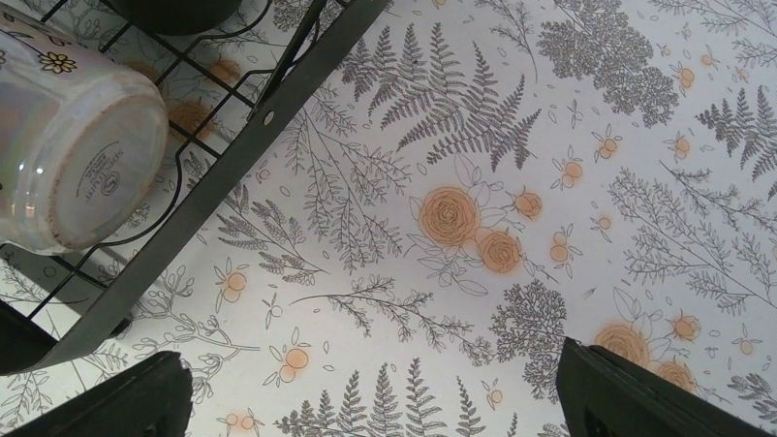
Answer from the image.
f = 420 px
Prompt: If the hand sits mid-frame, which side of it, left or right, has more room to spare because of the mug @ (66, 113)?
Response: right

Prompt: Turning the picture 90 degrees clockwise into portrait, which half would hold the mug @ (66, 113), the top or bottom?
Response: top

